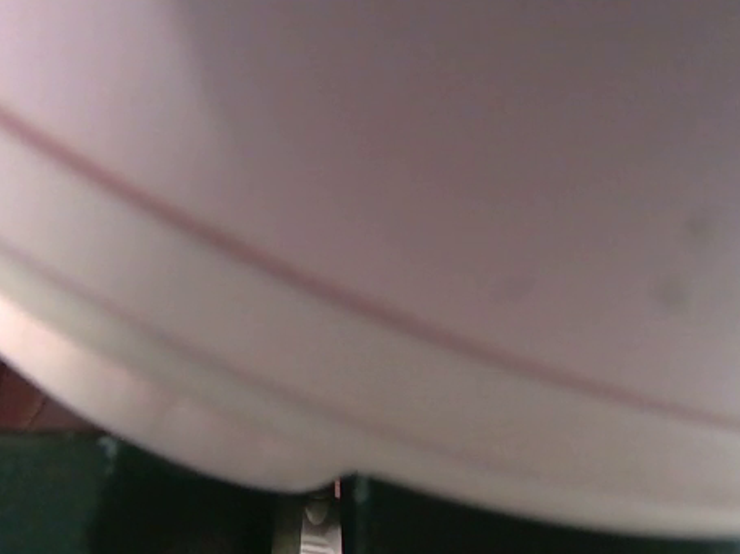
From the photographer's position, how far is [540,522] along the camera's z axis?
3.5 centimetres

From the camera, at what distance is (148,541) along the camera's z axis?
0.04 meters

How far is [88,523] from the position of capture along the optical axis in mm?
33

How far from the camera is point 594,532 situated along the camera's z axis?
0.113 feet

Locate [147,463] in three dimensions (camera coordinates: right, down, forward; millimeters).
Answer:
(-12, 10, 35)

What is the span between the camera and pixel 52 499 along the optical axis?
3.3 centimetres

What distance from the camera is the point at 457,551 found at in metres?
0.03

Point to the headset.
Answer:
(407, 103)

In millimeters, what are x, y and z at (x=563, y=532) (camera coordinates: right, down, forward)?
(10, 14, 35)

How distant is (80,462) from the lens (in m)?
0.04

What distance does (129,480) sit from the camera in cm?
3.4
